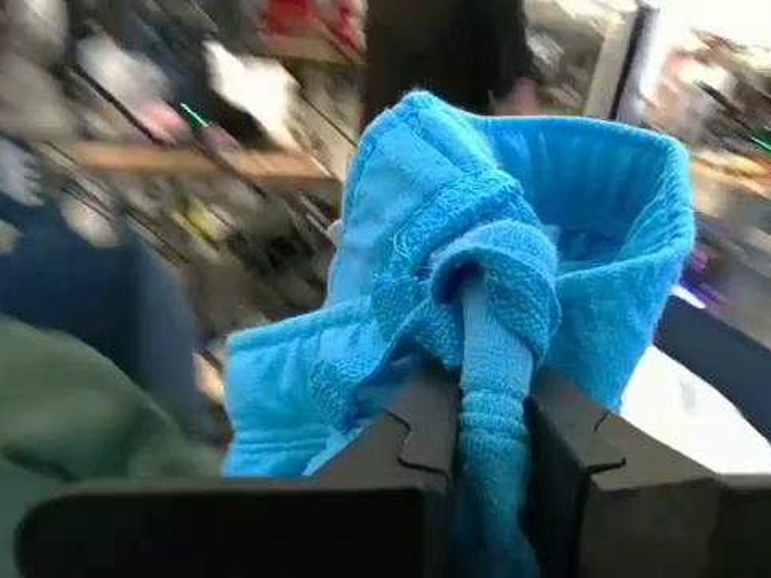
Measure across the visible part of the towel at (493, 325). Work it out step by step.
Physical span ≈ 7.1 cm
Edge pixels: (335, 257), (627, 384)
Span in pixels = √((627 − 335)² + (384 − 257)²) = 318 px
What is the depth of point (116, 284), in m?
0.48
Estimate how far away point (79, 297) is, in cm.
47.4
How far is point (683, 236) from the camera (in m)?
0.11
